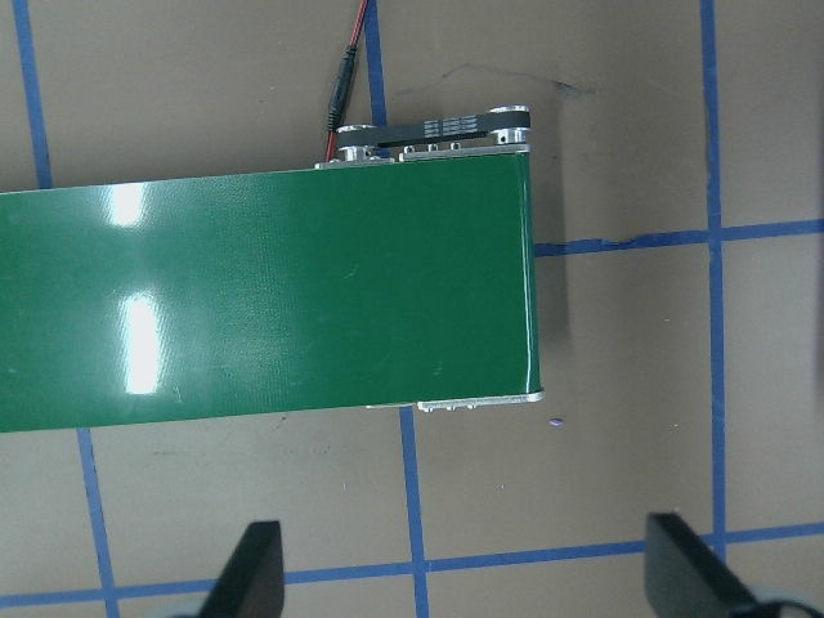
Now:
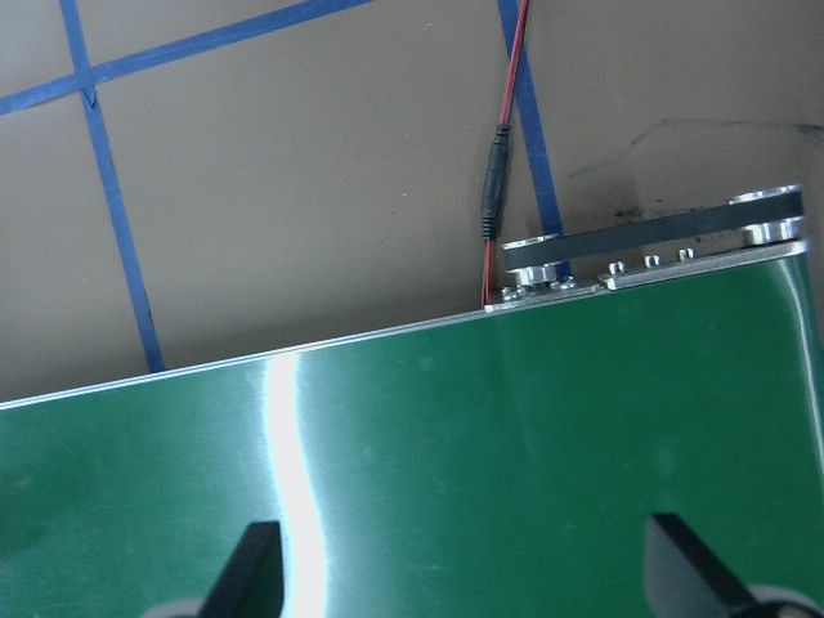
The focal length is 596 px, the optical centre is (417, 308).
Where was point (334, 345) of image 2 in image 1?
[200, 179]
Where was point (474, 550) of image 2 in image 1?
[290, 340]
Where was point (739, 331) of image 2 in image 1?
[481, 200]
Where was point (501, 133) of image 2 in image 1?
[349, 51]
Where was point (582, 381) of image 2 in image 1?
[377, 224]
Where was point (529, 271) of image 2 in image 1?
[354, 149]
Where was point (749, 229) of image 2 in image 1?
[496, 133]
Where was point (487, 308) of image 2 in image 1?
[316, 165]
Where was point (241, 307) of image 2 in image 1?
[129, 160]
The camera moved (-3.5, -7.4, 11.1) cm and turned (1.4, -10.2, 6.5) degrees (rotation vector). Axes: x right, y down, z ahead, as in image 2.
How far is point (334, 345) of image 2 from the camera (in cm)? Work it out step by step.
In image 1: (200, 179)
Lens distortion: small
Corrected for the turn = (200, 179) rotated by (-1.4, 10.2, -6.5) degrees = (303, 218)
Disparity in y = 218 - 345 = -127 px
Pixels from centre = 218 - 308 = -90 px
Depth = (focal length * move down - pixels from centre * move ahead) / disparity = (596 * (-7.4) - (-90) * 11.1) / (-127) = (-4410.4 - (-999)) / (-127) = -3411.4 / (-127) = 26.9 cm
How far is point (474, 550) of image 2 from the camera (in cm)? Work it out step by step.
In image 1: (290, 340)
Lens distortion: small
Corrected for the turn = (290, 340) rotated by (-1.4, 10.2, -6.5) degrees = (403, 362)
Disparity in y = 362 - 550 = -188 px
Pixels from centre = 362 - 308 = 54 px
Depth = (focal length * move down - pixels from centre * move ahead) / disparity = (596 * (-7.4) - 54 * 11.1) / (-188) = (-4410.4 - 599.4) / (-188) = -5009.8 / (-188) = 26.6 cm
